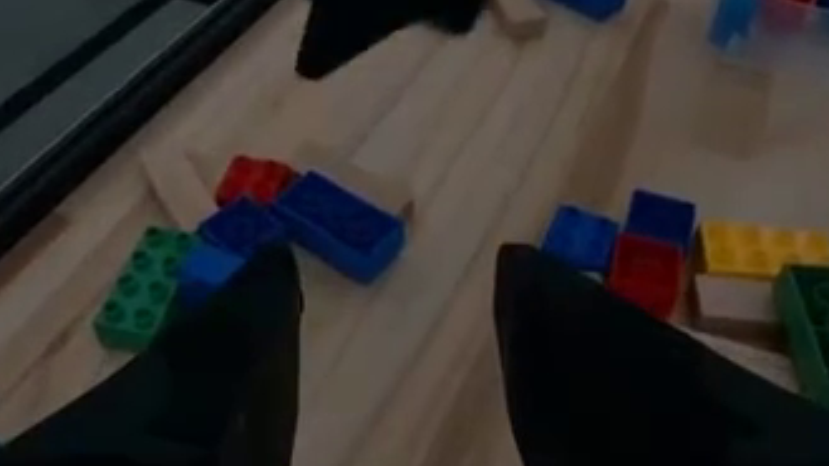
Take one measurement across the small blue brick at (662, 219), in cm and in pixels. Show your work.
True size ~ 3.3 cm
Edge pixels: (628, 209), (693, 228)
Size in pixels = sqrt((693 - 628)**2 + (228 - 209)**2) = 68 px
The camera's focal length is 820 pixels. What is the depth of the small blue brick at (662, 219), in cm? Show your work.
Distance from the camera = focal length * true size / size in pixels = 820 * 3.3 / 68 = 39.8 cm
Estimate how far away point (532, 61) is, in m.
0.55
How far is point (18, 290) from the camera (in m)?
0.42
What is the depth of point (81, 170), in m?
0.48
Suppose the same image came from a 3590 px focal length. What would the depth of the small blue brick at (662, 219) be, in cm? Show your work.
Distance from the camera = focal length * true size / size in pixels = 3590 * 3.3 / 68 = 174.2 cm
